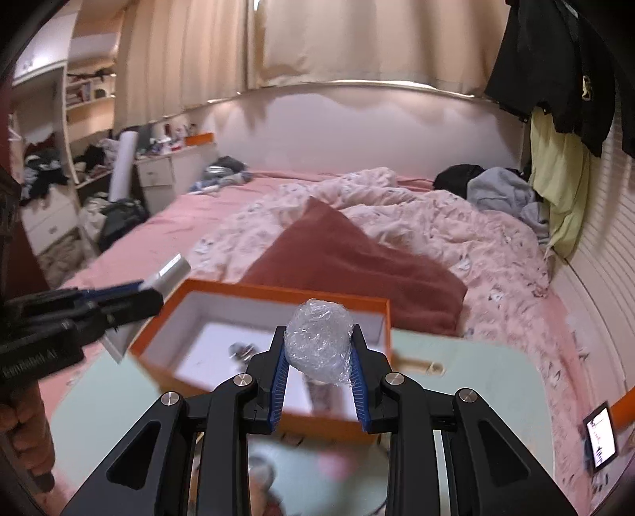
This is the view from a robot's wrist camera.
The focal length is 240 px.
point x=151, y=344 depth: 21.1 centimetres.
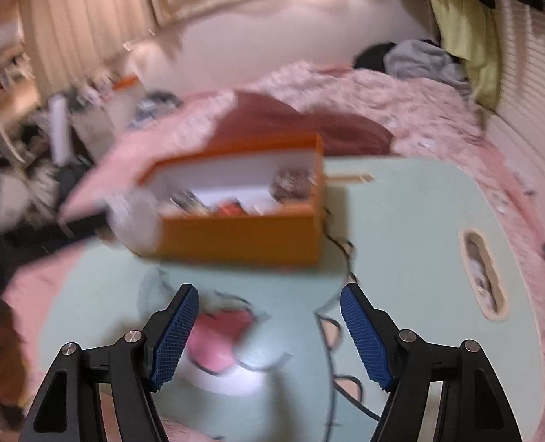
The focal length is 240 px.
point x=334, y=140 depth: 34.9 centimetres.
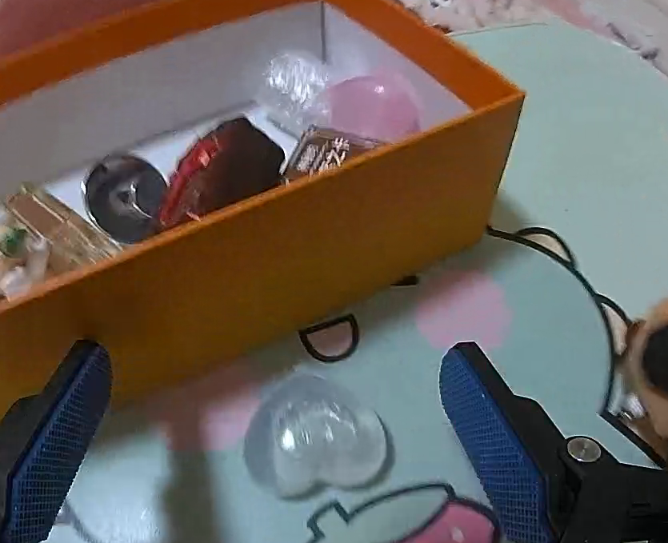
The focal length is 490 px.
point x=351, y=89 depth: 19.4 centimetres.
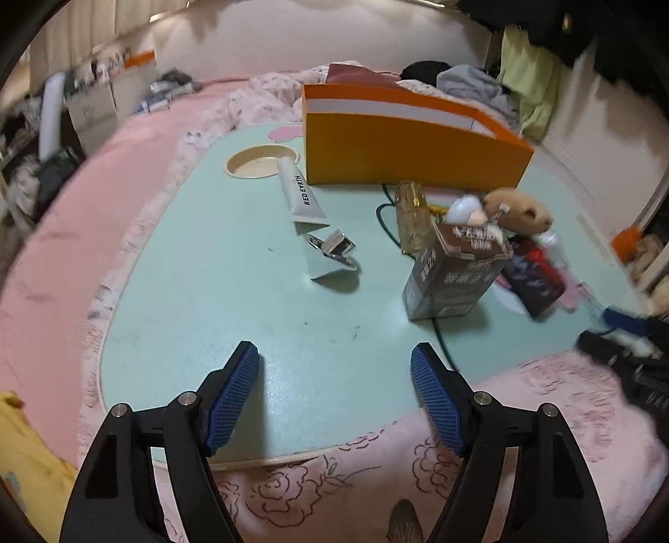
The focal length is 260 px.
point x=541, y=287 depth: 13.0 centimetres.
